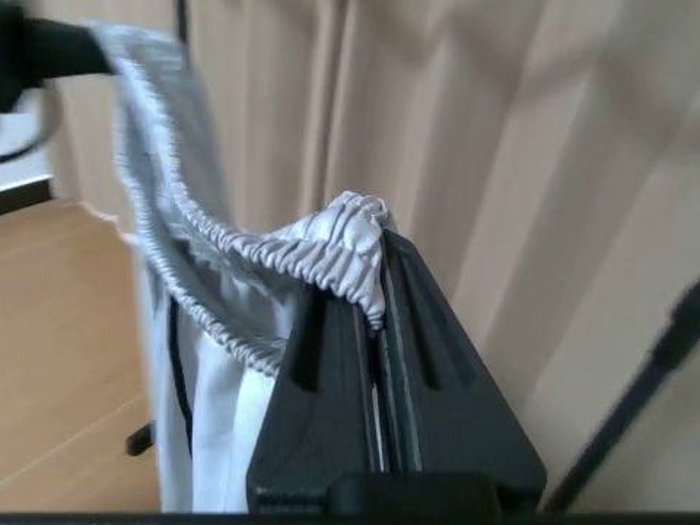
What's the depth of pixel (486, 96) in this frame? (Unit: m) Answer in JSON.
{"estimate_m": 0.678}
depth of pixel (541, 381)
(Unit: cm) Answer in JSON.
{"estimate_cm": 84.6}
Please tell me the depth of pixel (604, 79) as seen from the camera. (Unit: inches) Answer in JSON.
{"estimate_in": 21.7}
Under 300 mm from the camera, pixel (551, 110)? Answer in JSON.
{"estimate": false}
